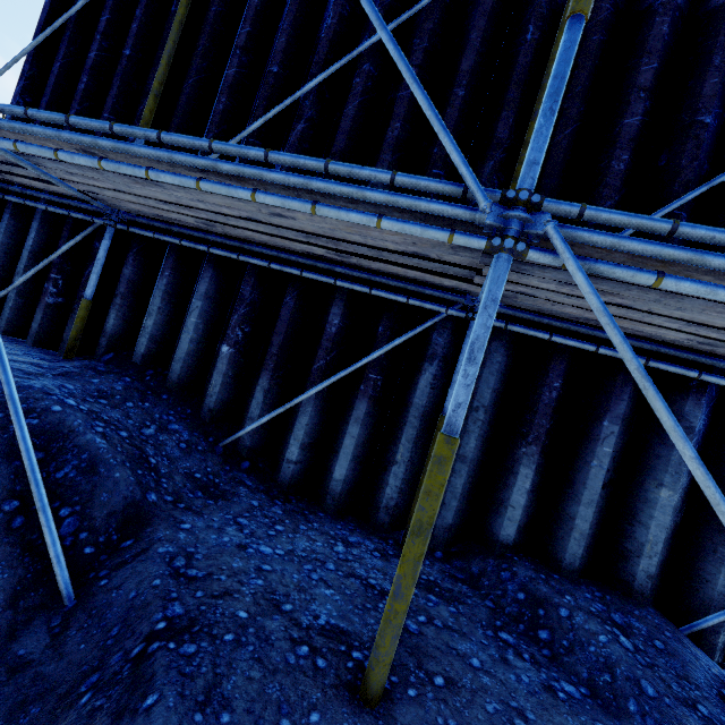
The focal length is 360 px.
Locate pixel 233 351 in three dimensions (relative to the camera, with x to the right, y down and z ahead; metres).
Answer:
(-1.31, -0.11, 3.69)

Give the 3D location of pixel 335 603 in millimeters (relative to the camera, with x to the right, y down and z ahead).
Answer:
(-155, 1405, 2115)

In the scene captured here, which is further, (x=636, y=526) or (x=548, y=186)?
(x=548, y=186)

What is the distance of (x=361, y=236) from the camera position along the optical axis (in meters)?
2.51

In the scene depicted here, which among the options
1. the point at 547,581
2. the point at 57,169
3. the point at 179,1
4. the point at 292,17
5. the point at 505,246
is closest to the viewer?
the point at 505,246

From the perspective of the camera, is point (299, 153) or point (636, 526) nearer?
point (636, 526)

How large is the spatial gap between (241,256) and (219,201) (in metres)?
0.95

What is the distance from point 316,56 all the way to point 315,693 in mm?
5102

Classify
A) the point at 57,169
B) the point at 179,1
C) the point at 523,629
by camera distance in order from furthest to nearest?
the point at 179,1
the point at 57,169
the point at 523,629

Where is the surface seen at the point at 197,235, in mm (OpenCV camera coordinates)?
(-1694, -1309, 3725)

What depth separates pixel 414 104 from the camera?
3543 millimetres

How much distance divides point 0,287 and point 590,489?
6.84 m

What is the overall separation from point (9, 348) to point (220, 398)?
231 centimetres

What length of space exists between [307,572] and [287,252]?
2.94 meters

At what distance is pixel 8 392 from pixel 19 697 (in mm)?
1473

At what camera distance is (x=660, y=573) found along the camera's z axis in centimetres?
281

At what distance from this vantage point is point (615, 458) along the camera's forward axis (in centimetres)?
292

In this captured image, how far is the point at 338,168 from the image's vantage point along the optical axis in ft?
5.94

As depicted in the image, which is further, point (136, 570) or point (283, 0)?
point (283, 0)

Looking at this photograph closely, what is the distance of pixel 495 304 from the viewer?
1.59 m

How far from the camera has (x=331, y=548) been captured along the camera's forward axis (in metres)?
2.71

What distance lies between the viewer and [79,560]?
2.06 meters

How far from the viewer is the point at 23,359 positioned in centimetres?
352
